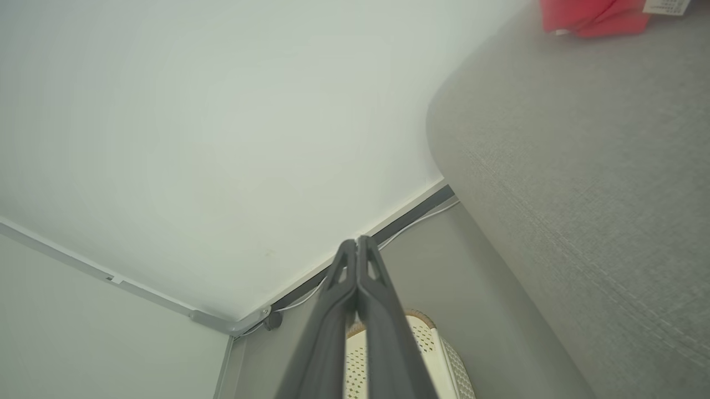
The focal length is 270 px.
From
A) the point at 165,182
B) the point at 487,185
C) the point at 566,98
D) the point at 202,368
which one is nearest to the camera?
the point at 566,98

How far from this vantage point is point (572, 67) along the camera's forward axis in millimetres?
236

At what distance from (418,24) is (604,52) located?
0.399m

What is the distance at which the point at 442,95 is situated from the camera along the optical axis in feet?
1.398

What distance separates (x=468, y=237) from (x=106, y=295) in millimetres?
1026

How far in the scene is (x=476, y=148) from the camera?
0.999 feet

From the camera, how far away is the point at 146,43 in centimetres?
49.5

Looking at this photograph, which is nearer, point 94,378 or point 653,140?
point 653,140

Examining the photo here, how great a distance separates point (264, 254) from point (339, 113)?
0.493 metres

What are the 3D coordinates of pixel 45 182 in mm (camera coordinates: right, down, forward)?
(-748, -90, 633)

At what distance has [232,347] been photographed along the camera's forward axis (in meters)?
1.010

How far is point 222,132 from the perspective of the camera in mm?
617

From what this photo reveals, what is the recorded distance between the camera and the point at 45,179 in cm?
62.8

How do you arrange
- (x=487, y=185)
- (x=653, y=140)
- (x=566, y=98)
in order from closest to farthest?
(x=653, y=140), (x=566, y=98), (x=487, y=185)

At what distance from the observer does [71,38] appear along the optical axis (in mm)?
471

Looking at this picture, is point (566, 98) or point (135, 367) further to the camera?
point (135, 367)

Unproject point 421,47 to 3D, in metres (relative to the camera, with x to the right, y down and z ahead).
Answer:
(0.141, -0.351, 0.550)

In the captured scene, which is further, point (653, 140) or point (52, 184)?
point (52, 184)

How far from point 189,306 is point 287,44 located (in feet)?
2.975

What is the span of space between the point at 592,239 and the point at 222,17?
63.1 centimetres

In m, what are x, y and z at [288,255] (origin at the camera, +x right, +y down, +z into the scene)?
(-0.205, 0.115, 0.876)

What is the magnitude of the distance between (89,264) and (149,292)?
0.184 m

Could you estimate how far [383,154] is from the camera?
693 millimetres
